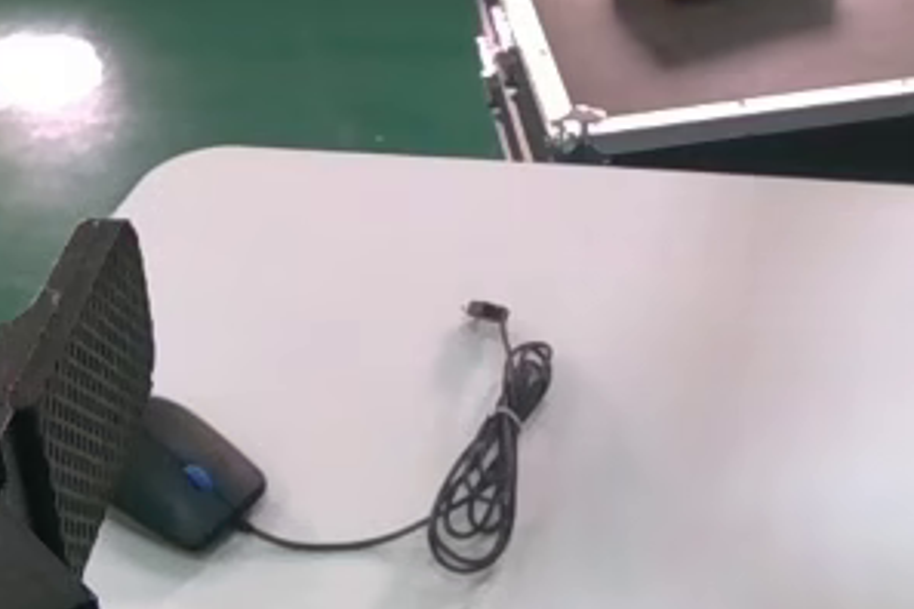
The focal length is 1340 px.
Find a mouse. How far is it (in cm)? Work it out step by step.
Pixel: (189, 493)
Opposite edges: (148, 533), (217, 431)
Apparent size = √((217 − 148)² + (533 − 431)²) = 123 px
Real size ≈ 5.7 cm
Depth = focal length × real size ÷ apparent size = 1340 × 5.7 ÷ 123 = 62.1 cm
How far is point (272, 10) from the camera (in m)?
3.047
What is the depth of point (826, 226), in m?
0.782
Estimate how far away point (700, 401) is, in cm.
66.5
